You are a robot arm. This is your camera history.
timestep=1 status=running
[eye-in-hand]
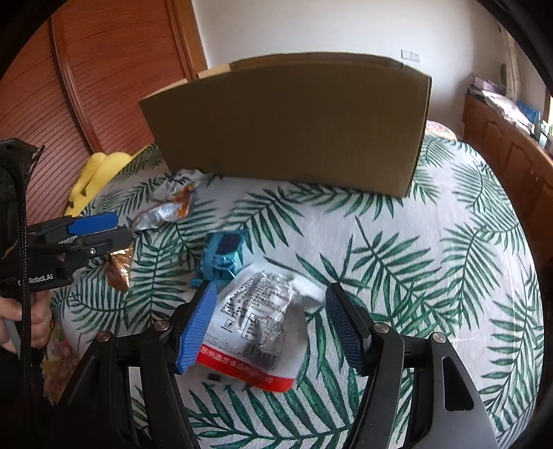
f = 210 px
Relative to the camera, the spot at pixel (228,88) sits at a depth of 15.1 centimeters.
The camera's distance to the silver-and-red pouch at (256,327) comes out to 10.7 centimeters.
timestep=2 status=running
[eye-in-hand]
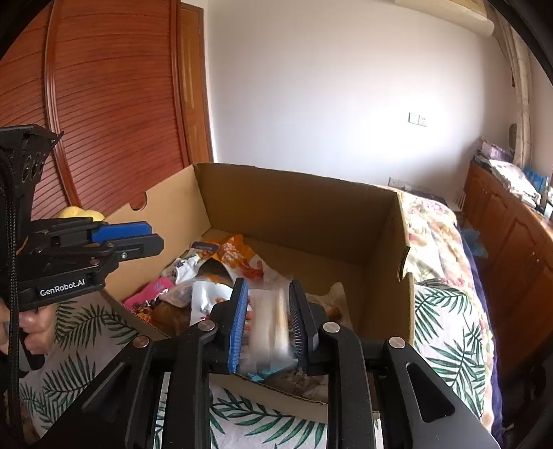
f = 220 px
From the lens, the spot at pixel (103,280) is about 9.9 centimeters away.
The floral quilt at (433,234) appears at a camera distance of 77.3 centimeters.
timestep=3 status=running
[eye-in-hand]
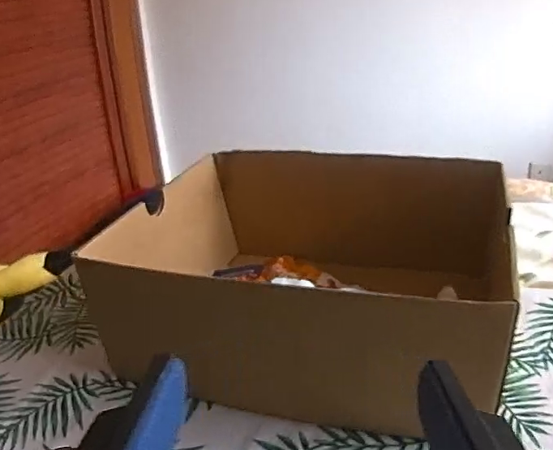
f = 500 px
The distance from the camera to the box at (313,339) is 29.3 centimeters.
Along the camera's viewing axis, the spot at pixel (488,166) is 42.6 centimeters out.
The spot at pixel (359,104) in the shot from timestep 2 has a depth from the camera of 146.4 centimeters.
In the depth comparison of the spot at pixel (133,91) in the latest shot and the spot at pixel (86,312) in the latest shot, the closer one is the spot at pixel (86,312) in the latest shot.
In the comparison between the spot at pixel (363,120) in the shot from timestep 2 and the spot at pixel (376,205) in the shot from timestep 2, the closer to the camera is the spot at pixel (376,205) in the shot from timestep 2.
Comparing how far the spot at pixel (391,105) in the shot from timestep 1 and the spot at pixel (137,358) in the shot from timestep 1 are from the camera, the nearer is the spot at pixel (137,358) in the shot from timestep 1.
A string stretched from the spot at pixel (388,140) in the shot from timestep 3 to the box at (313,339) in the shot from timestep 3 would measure 191.5 centimeters.
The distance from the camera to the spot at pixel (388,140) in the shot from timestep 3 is 210.1 centimeters.
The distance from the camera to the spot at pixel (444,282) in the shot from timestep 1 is 11.7 centimeters.
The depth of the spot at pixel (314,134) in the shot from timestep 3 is 220.4 centimeters.
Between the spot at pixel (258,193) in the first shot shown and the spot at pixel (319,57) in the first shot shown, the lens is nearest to the spot at pixel (258,193) in the first shot shown.
